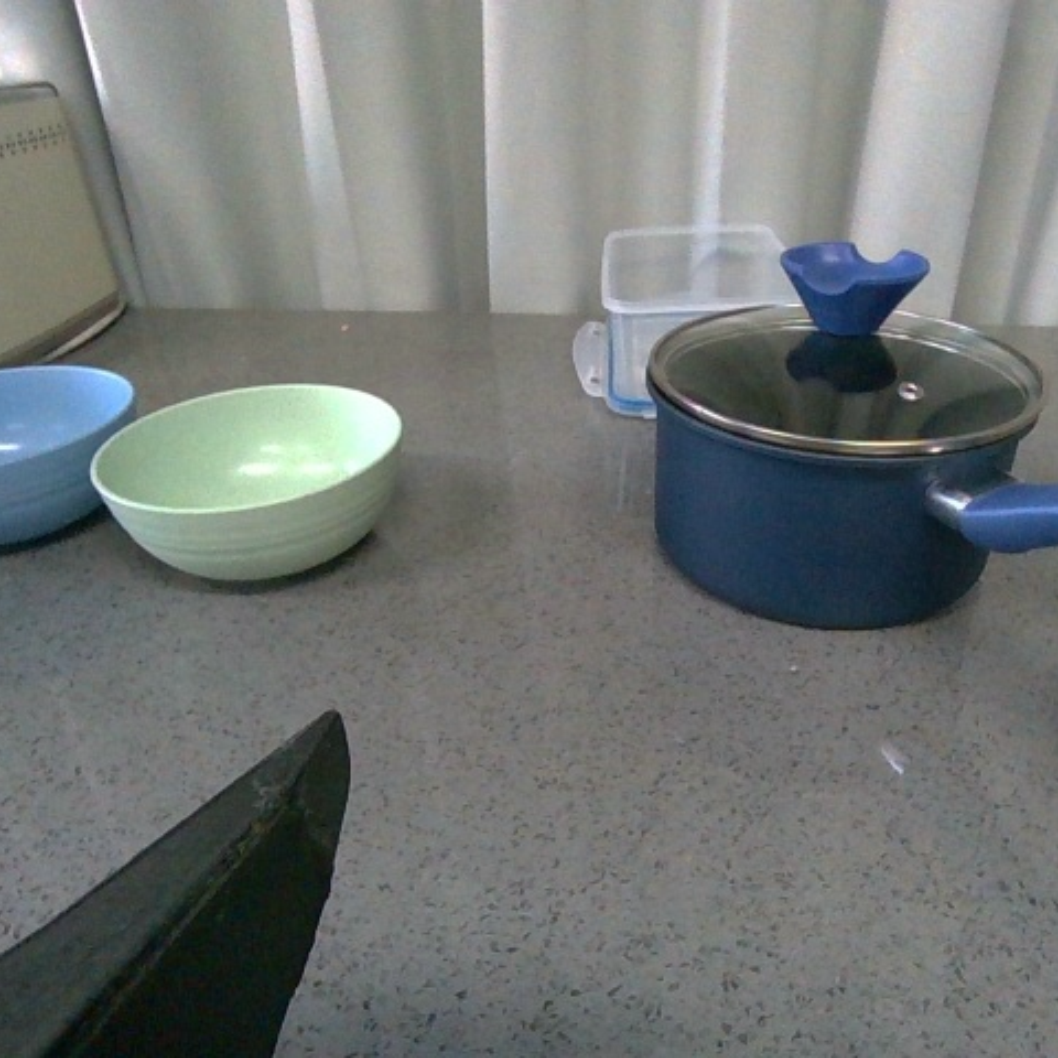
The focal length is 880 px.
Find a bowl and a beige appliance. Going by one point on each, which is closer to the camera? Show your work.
Bowl: at (256, 483), depth ≈ 46.5 cm
Beige appliance: at (16, 281), depth ≈ 63.3 cm
Comparison: 46.5 < 63.3
Closer to the camera: bowl
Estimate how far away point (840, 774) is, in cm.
30.6
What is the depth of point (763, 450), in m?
0.338
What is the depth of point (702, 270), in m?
0.737
